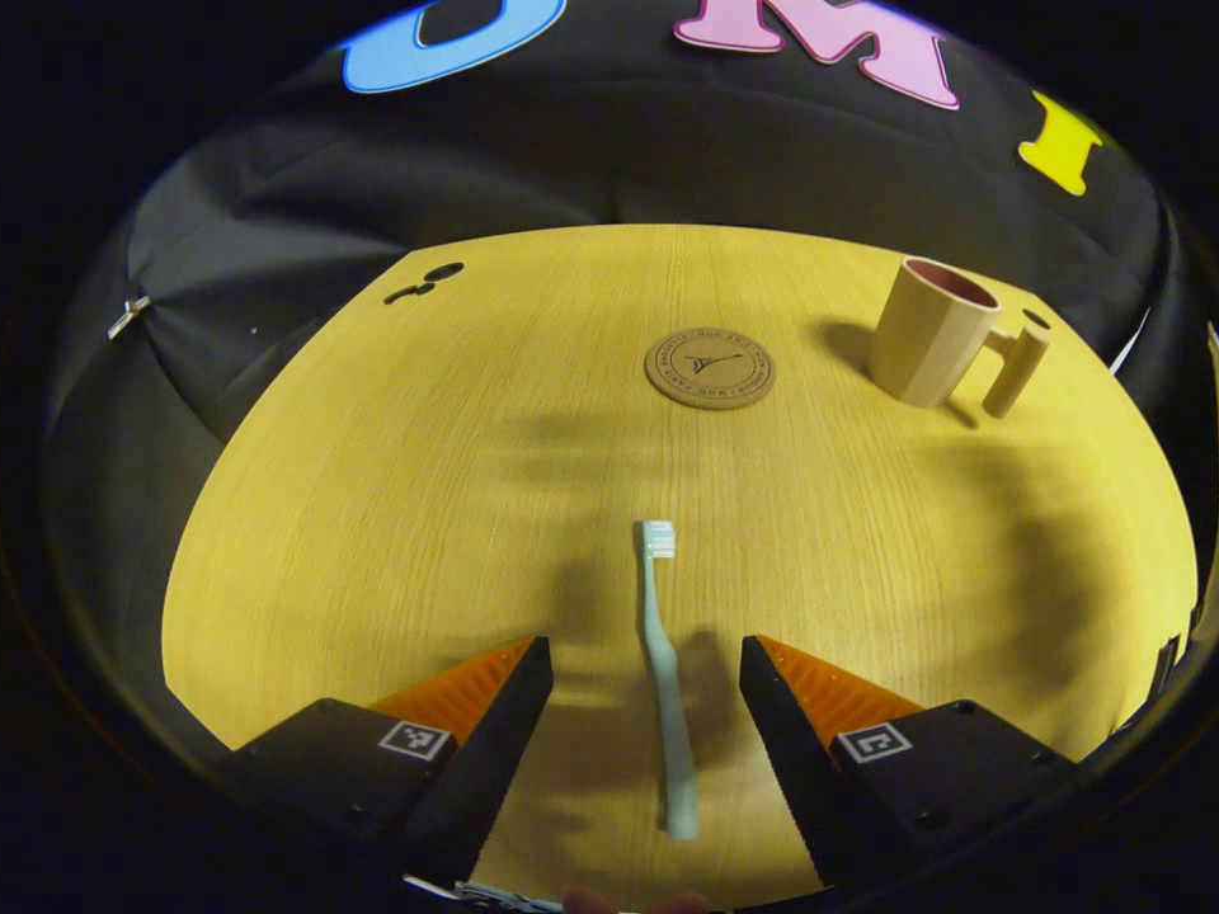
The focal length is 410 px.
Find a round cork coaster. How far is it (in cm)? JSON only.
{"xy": [710, 366], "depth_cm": 28.4}
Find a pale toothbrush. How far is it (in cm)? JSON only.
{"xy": [654, 528], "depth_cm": 20.2}
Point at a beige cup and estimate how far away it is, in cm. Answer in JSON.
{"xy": [936, 325], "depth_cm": 19.9}
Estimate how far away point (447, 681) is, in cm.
10.2
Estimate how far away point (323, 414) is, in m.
0.268
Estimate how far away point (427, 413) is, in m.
0.264
